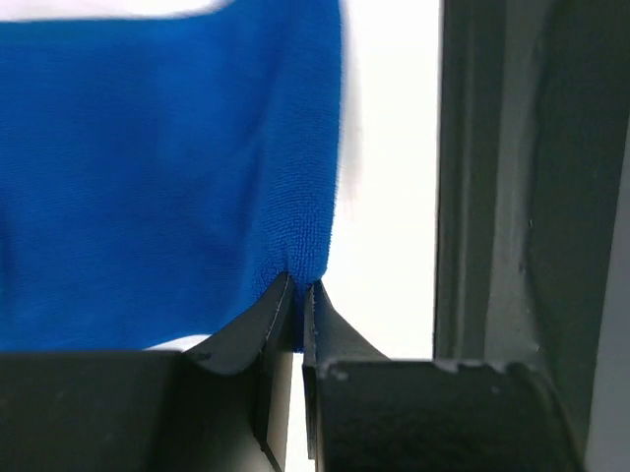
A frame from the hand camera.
> Looking at this photo, what's the depth of the spot at (325,62)? Tell me briefly.
Estimated at 6.6 inches.
> Pick the farther one: the spot at (599,327) or the spot at (410,123). Tell me briefly.
The spot at (599,327).
> Need depth of the spot at (137,198) from the camera. Tell me briefly.
Roughly 7.3 inches from the viewpoint.
> Is the spot at (184,375) located more distant from the camera compared to the spot at (77,121)?
no
> What's the camera's distance to the spot at (253,333)? Tell me briefly.
Roughly 3.5 inches from the viewpoint.
